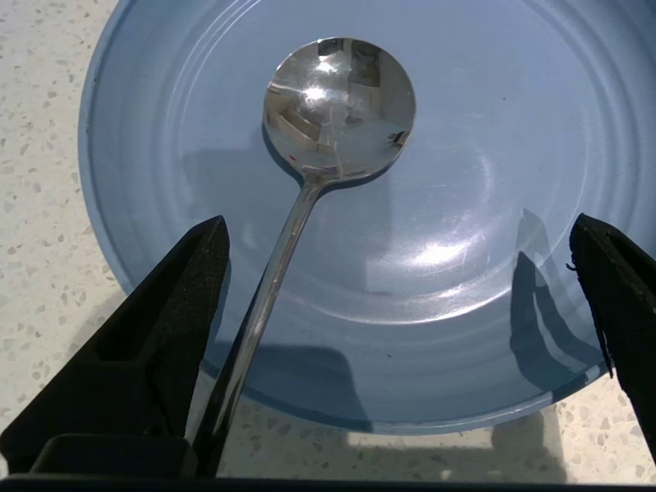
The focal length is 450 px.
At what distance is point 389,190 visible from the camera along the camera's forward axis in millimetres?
149

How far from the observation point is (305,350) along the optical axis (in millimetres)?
132

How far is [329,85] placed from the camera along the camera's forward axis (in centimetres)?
14.0

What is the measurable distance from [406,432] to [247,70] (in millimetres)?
132

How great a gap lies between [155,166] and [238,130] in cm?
3.0

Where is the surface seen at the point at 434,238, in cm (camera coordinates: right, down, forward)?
(3.5, -0.2, 14.5)

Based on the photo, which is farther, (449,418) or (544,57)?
(544,57)

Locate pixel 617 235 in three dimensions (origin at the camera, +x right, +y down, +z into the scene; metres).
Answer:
(0.070, -0.003, 0.102)

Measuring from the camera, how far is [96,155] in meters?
0.141

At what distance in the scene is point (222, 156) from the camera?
15.4 cm

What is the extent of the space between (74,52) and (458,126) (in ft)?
0.506

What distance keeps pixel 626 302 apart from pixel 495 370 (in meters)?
0.046

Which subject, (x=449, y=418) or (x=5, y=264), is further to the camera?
(x=5, y=264)

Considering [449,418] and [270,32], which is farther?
[270,32]

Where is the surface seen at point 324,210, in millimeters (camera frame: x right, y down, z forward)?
(-1, -12, 149)

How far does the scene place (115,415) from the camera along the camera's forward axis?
6.6cm

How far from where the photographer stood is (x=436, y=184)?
149mm

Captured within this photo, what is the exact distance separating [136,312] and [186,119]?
0.299 feet

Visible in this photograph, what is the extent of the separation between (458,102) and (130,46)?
0.113 metres

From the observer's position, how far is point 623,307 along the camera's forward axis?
0.090 metres

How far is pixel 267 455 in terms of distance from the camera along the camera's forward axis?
0.446 feet
